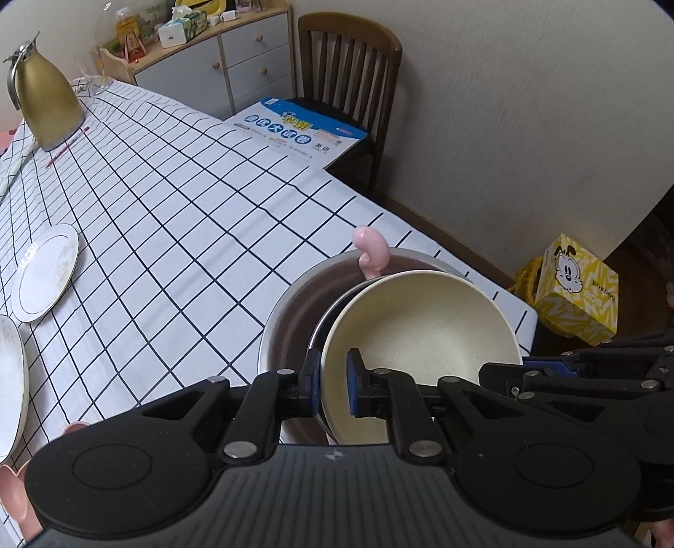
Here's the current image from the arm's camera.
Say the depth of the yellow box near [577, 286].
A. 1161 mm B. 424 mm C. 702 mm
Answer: C
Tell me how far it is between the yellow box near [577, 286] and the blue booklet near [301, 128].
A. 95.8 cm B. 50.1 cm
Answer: A
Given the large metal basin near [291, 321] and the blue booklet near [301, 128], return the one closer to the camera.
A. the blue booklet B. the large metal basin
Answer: B
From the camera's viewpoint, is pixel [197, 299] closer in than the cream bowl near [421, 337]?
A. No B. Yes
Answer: A
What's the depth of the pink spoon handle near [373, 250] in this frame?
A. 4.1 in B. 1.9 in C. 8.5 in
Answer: C
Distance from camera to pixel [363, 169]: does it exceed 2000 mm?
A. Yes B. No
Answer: B
